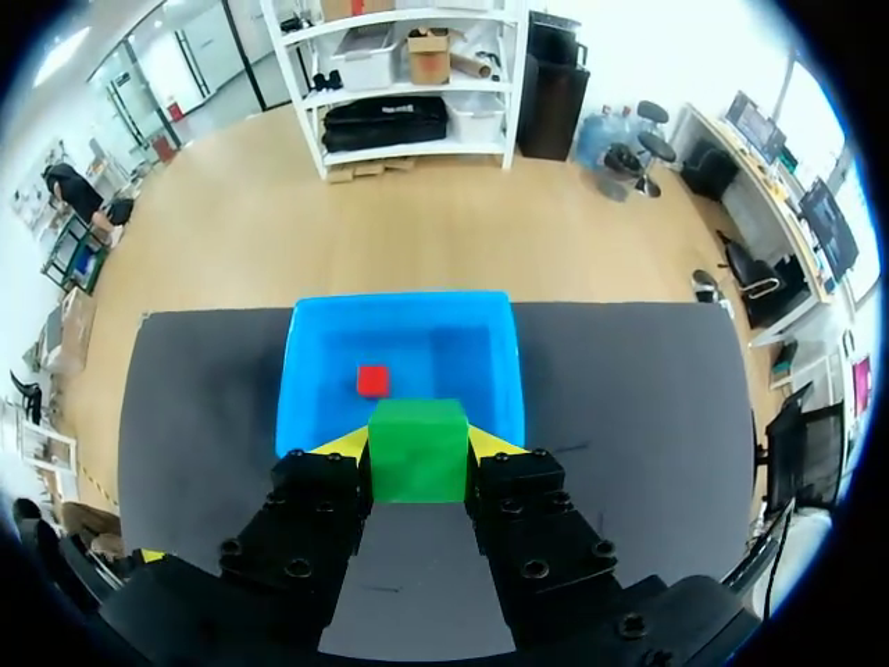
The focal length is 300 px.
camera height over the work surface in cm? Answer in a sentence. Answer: The camera is 32.6cm above the work surface.
